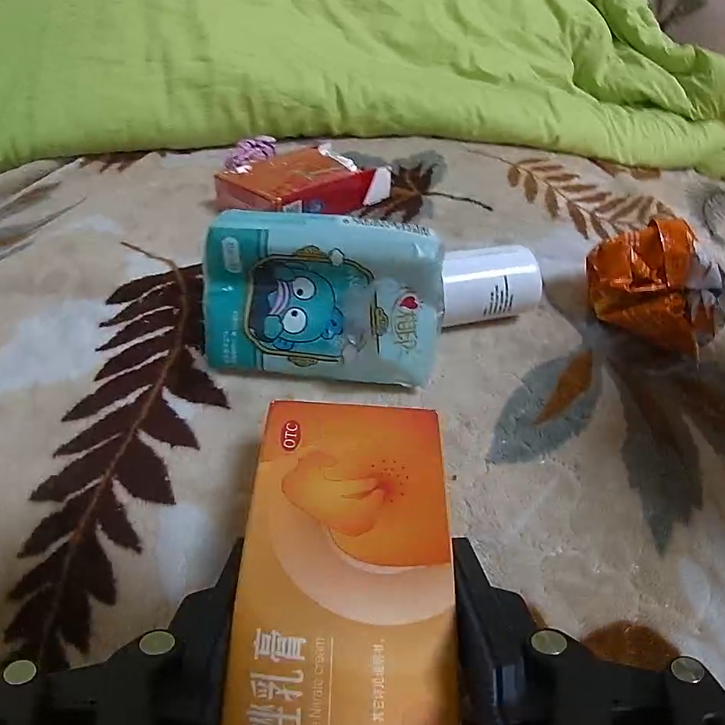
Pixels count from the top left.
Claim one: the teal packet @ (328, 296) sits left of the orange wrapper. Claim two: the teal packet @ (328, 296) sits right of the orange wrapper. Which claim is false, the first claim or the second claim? The second claim
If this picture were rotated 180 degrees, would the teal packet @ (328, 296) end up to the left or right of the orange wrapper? Right
